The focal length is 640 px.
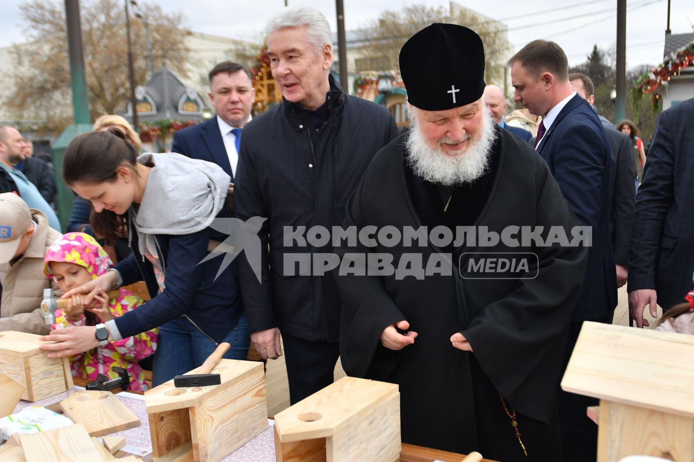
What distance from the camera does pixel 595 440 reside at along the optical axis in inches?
114

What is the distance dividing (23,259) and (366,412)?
221 centimetres

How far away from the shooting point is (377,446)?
1.63 m

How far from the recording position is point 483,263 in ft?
7.02

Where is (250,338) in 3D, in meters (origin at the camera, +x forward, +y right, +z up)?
(2.84, -0.42, -0.47)

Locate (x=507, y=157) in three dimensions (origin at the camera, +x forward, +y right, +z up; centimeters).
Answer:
(221, 56, 25)

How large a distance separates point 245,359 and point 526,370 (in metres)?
1.53

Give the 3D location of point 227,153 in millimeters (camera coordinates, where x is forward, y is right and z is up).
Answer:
(3888, -701, 459)

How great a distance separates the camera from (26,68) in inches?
1456

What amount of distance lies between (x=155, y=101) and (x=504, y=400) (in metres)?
36.9

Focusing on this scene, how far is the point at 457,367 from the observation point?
2.06 m

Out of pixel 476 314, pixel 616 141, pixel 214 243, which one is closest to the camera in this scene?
pixel 476 314

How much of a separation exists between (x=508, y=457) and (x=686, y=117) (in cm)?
169

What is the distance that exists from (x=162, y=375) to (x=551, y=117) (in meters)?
2.24

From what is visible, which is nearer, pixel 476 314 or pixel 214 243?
pixel 476 314

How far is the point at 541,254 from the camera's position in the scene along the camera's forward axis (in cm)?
208

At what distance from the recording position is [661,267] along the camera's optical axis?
279cm

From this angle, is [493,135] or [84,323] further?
[84,323]

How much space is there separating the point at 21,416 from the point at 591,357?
68.2 inches

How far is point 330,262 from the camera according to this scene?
8.51ft

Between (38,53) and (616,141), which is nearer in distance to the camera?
(616,141)

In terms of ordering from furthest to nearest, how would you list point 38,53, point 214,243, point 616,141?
point 38,53 > point 616,141 > point 214,243

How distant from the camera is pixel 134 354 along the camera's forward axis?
2.88m
